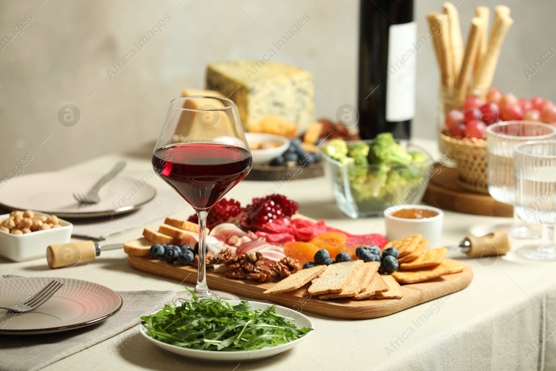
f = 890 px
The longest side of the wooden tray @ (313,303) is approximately 0.362 m.
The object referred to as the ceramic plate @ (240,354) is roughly 0.150 m long.
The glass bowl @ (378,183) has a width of 0.137 m.
